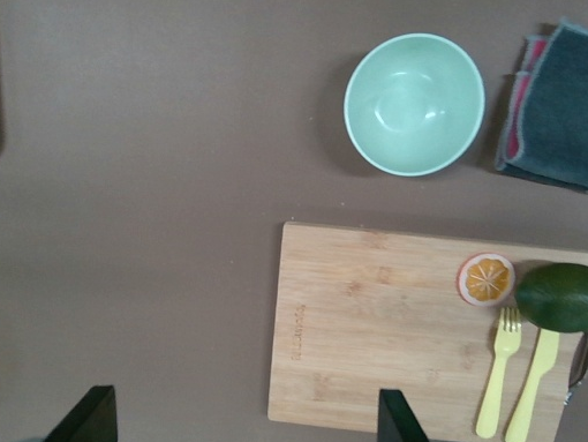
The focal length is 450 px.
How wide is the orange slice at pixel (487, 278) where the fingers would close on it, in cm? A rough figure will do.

6 cm.

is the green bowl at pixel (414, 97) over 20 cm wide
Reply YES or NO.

NO.

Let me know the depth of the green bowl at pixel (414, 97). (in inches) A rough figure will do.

17 in.

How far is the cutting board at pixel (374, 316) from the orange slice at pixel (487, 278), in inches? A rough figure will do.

5 in.

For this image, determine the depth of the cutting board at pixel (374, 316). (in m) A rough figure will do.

0.48 m.

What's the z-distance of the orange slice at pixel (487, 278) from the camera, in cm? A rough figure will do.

46 cm.

